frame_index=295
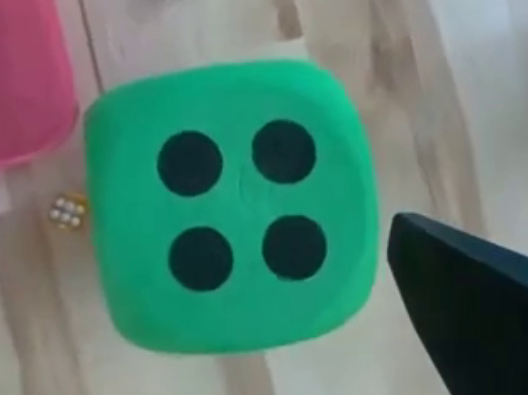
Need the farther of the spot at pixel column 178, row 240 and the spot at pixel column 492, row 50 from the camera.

the spot at pixel column 492, row 50

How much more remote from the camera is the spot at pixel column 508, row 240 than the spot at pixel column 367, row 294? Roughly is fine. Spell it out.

four inches

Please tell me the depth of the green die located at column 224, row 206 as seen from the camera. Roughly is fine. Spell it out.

six inches

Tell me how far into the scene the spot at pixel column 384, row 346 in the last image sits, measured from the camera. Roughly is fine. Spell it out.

ten inches

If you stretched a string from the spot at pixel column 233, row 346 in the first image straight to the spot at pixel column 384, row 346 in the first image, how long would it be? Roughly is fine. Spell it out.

four inches

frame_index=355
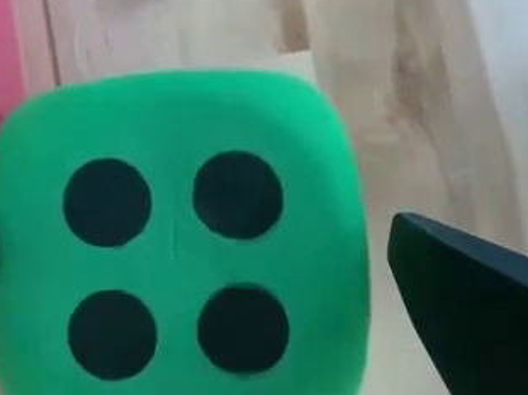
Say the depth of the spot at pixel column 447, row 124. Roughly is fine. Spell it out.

eight inches

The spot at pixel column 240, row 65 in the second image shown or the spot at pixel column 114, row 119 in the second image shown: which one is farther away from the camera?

the spot at pixel column 240, row 65 in the second image shown

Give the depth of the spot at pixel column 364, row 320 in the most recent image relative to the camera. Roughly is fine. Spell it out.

four inches

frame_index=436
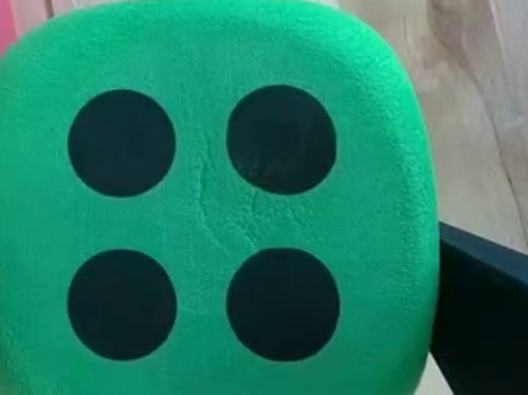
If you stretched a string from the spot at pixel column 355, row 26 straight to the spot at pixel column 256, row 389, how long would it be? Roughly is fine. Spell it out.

two inches

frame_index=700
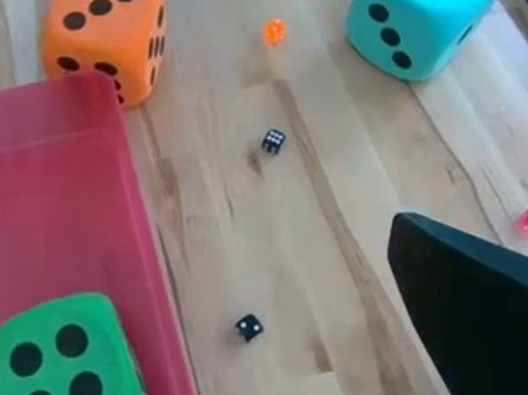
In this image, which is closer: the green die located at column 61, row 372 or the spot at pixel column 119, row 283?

the green die located at column 61, row 372

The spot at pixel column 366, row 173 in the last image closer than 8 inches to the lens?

no

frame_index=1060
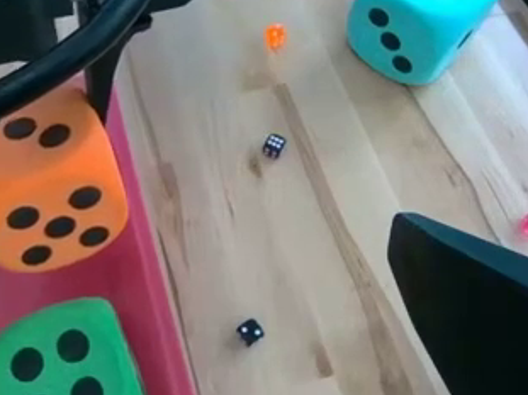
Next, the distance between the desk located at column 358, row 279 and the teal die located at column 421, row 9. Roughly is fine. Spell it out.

eight inches

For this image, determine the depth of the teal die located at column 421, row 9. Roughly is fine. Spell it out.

sixteen inches

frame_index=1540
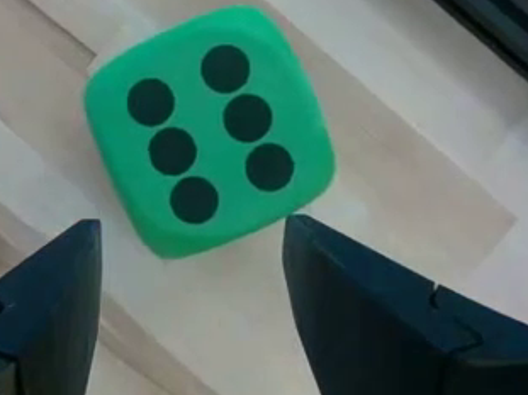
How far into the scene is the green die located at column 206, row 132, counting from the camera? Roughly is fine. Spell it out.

eight inches

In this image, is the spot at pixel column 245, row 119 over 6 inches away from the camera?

yes

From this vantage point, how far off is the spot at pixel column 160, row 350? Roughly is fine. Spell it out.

eleven inches

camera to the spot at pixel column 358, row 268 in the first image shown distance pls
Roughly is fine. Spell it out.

six inches

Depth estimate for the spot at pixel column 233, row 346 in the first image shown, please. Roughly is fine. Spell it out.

six inches

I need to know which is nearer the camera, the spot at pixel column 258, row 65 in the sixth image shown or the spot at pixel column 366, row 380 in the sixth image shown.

the spot at pixel column 366, row 380 in the sixth image shown

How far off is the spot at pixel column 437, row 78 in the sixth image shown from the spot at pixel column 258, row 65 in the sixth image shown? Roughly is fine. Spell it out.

five inches

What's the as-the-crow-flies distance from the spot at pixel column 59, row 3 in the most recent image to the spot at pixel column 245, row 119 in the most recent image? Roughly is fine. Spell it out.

five inches

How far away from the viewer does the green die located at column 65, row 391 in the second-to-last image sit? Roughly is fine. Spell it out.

eleven inches

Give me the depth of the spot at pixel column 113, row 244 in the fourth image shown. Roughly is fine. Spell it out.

fifteen inches

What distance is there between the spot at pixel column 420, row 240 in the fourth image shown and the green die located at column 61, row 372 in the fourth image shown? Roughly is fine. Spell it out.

nine inches

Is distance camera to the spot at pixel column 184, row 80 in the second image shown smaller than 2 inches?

no

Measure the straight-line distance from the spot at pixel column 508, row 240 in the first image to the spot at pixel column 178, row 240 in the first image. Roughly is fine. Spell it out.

six inches

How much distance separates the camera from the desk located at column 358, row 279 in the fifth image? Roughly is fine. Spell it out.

sixteen inches

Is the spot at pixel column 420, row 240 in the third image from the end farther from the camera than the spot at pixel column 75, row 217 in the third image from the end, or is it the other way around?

the spot at pixel column 75, row 217 in the third image from the end

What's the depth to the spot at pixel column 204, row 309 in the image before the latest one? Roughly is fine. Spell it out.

fifteen inches

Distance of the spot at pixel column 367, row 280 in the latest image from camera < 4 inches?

yes

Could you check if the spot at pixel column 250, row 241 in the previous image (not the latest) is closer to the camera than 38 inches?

yes

